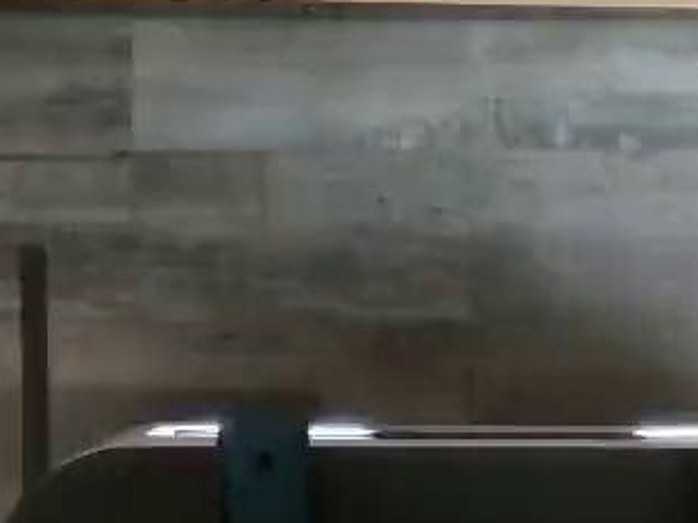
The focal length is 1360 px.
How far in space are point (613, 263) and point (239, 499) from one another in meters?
0.427

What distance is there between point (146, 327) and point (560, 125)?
0.335 meters

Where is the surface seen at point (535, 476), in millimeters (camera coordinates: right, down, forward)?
(88, 101, 639)

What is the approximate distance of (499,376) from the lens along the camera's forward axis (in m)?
0.983

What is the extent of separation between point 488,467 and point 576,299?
359 millimetres

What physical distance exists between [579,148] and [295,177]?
20.7 centimetres

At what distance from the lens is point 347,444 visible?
0.648 meters

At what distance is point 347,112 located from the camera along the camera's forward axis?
990 millimetres

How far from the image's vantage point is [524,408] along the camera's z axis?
38.63 inches

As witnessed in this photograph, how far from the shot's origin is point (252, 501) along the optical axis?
641 mm

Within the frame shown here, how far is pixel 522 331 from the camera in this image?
0.981 m

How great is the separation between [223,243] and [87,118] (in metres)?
0.135

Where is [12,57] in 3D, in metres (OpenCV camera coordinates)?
(-0.245, -0.149, 1.008)

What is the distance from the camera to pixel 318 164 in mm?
992

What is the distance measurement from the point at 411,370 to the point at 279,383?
9.6 cm

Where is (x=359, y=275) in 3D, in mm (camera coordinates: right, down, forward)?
(7, 10, 990)

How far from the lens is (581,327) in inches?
38.51

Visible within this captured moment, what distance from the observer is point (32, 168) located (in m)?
1.007
